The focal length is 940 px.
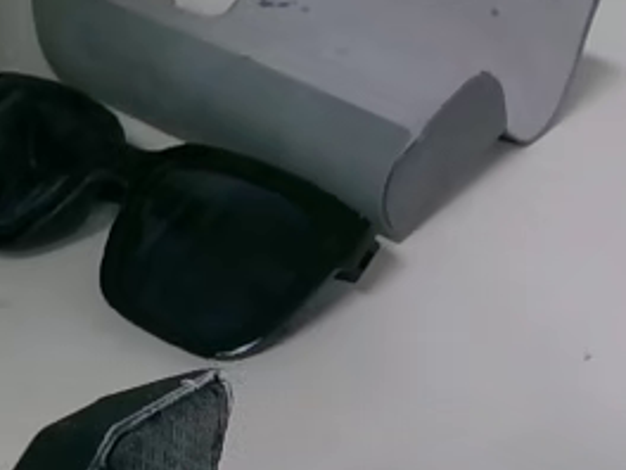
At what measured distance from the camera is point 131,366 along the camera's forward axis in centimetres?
23.4

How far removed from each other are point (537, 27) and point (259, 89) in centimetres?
10.8

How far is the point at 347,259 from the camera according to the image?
0.242 m

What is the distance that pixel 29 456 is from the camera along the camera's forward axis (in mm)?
76

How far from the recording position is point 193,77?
285 mm

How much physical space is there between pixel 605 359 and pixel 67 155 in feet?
0.519

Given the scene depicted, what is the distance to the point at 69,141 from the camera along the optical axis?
0.280 meters

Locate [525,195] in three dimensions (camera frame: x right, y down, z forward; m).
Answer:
(0.064, -0.012, 0.278)

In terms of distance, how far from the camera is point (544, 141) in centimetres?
30.0

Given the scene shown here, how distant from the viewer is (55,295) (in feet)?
0.851

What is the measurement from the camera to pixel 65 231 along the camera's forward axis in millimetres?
279

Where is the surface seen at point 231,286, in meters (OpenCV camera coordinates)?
(-0.019, 0.013, 0.235)

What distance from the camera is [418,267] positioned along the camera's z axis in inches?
10.06

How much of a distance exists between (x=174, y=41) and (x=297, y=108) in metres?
0.051

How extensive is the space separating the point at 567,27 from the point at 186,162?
0.139m

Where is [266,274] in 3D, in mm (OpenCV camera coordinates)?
(-10, 10, 236)
